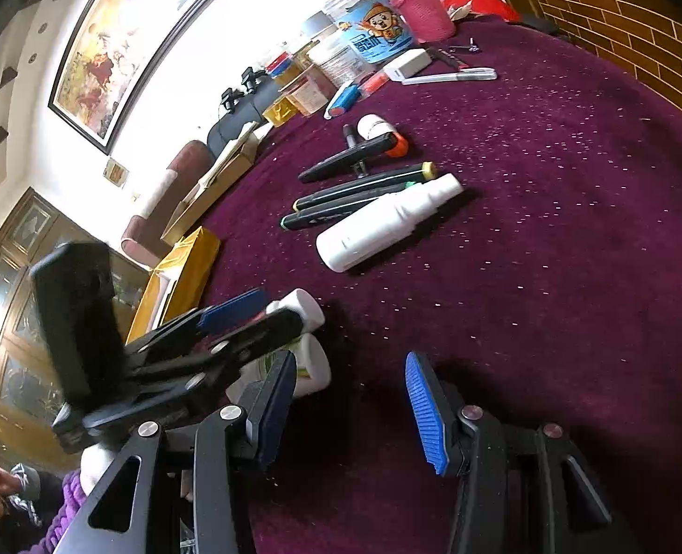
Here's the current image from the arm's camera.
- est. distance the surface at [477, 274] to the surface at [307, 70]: 0.47 m
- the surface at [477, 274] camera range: 0.14 m
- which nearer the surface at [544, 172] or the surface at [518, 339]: The surface at [518, 339]
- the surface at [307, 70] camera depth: 0.41 m
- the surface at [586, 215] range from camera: 0.11 m
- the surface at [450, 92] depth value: 0.25 m
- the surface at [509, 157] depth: 0.16 m
